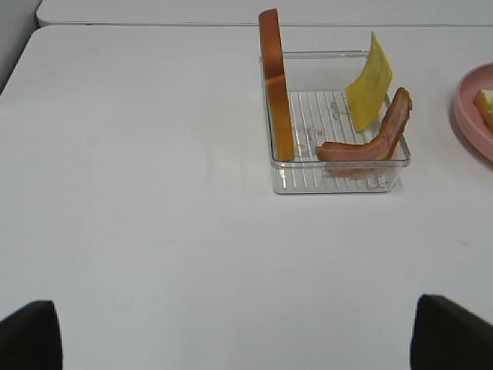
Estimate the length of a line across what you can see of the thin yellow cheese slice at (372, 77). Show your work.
True span ≈ 8.4 cm
Edge pixels: (352, 123), (384, 53)
Span in pixels = √((384 - 352)² + (123 - 53)²) = 77 px
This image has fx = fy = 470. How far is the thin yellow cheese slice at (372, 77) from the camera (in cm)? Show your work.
Depth = focal length × true span / span in pixels = 470 × 8.4 / 77 = 51.3 cm
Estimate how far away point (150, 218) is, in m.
0.46
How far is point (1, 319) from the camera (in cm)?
38.6
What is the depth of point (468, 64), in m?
0.64
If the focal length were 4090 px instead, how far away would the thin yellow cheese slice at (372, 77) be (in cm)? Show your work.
Depth = focal length × true span / span in pixels = 4090 × 8.4 / 77 = 446.2 cm
